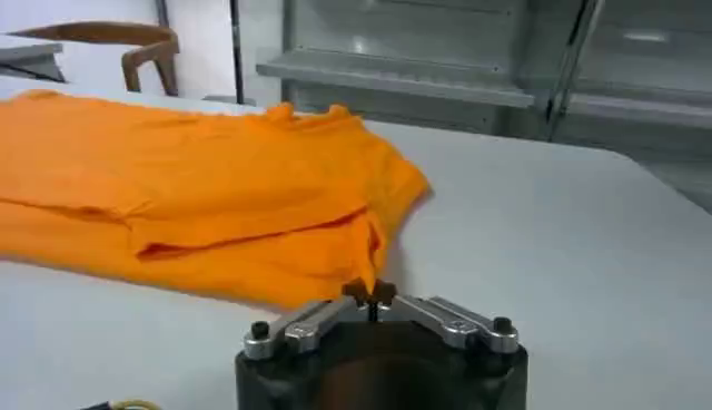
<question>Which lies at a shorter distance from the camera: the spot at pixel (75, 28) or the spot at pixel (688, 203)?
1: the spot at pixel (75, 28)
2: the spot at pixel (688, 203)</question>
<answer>2</answer>
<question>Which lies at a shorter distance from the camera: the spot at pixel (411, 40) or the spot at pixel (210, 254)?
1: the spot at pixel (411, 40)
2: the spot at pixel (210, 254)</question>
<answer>2</answer>
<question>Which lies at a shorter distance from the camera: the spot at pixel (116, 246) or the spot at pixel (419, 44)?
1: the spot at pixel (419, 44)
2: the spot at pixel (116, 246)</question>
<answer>2</answer>
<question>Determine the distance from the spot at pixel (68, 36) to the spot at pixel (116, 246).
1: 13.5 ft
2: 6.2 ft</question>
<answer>2</answer>
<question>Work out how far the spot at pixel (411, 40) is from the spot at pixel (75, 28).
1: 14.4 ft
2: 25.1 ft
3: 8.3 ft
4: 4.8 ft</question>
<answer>4</answer>
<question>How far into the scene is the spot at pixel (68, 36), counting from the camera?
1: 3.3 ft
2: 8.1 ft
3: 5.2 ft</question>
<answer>3</answer>
